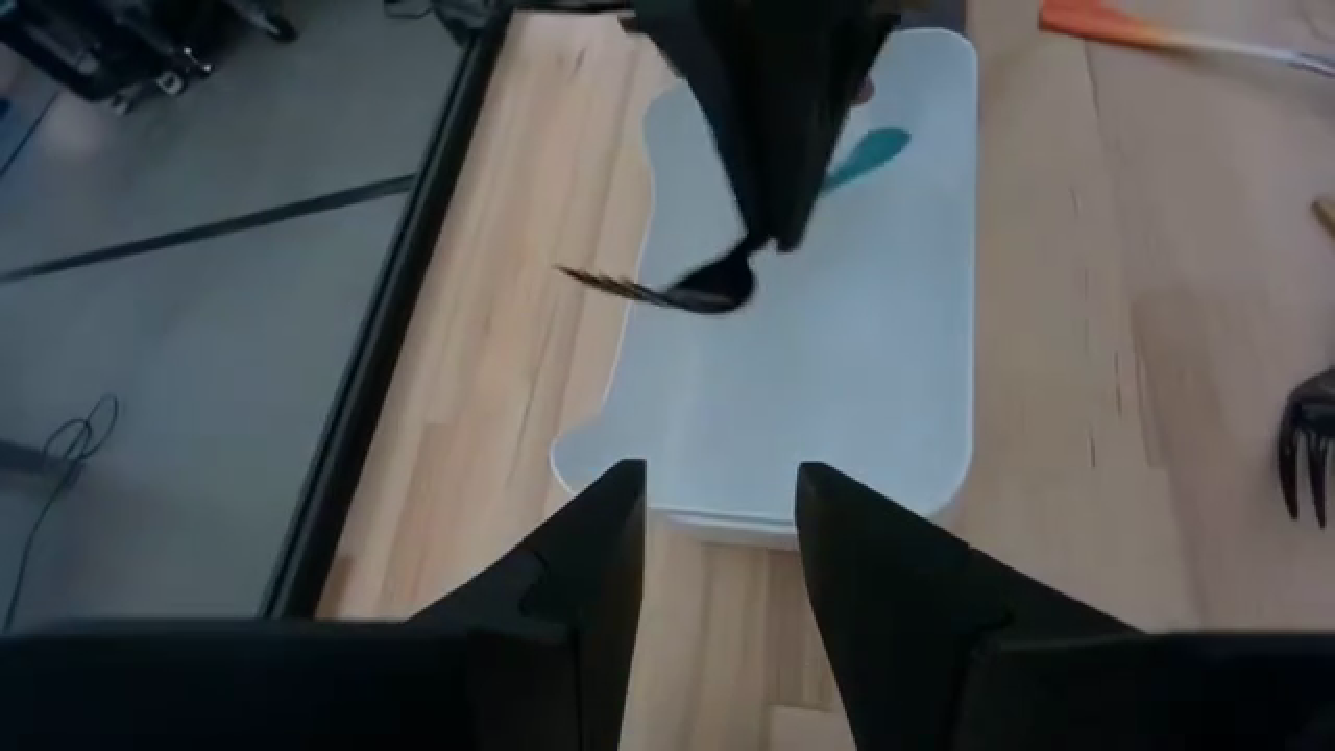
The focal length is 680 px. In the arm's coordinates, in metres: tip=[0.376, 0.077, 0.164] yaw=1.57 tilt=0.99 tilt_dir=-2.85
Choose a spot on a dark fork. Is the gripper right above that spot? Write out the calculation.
Dark fork: pixel (1300, 428)
Spot straight below the gripper: (896, 673)
Offset right in the picture ≈ 0.142 m
Offset up in the picture ≈ 0.063 m
Picture right, in the arm's axes = (cos(yaw), sin(yaw)) = (cos(1.57), sin(1.57)) = (0.001, 1.000)
Picture up, in the arm's axes = (-sin(yaw), cos(yaw)) = (-1.000, 0.001)
Move = offset right × picture right + offset up × picture up = 0.142 × (0.001, 1.000) + 0.063 × (-1.000, 0.001) = (-0.063, 0.142) m
Goal = tip + move = (0.376, 0.077) + (-0.063, 0.142) = (0.313, 0.219) m
Distance to move = √((-0.063)² + 0.142²) = 0.155 m
Lined up (within 0.02 m)? 0.155 ≥ 0.02, so no
